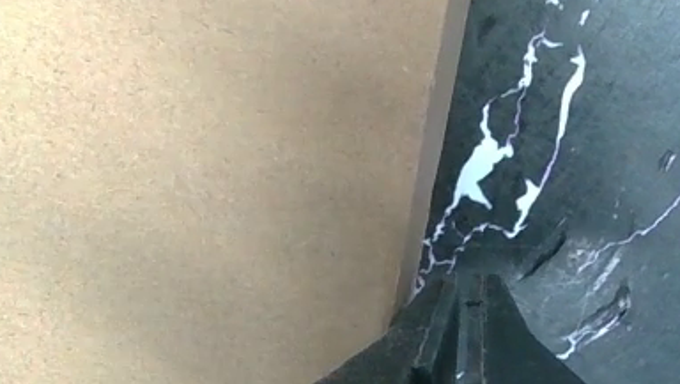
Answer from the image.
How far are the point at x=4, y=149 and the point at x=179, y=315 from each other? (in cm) 5.0 centimeters
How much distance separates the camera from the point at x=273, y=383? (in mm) 185 millimeters
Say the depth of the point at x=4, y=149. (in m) 0.176 meters
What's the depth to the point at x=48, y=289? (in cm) 18.5 centimeters
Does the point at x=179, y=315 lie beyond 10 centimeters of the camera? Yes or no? Yes
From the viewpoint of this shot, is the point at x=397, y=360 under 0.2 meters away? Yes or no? Yes
